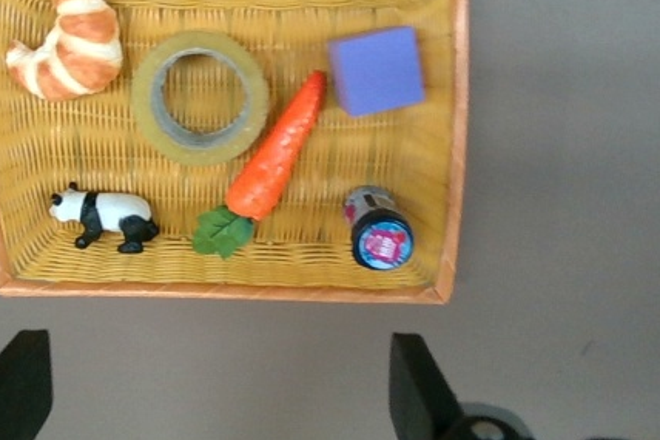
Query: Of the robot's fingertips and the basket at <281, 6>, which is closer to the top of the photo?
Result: The basket at <281, 6> is closer to the top edge than the robot's fingertips.
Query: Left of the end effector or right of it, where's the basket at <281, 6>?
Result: Relative to my fingers, the basket at <281, 6> is on my right.
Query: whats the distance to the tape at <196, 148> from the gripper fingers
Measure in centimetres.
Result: The tape at <196, 148> lies roughly 34.1 cm from the fingertips.
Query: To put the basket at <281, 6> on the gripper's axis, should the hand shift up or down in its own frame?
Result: For pointing at the basket at <281, 6>, the required vertical shift in the end effector's frame is up.
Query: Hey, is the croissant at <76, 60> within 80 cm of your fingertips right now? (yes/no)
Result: Yes.
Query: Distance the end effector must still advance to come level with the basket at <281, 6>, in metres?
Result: Counting only the direction the gripper points, the basket at <281, 6> is ahead of the jaw tips by 0.366 m.
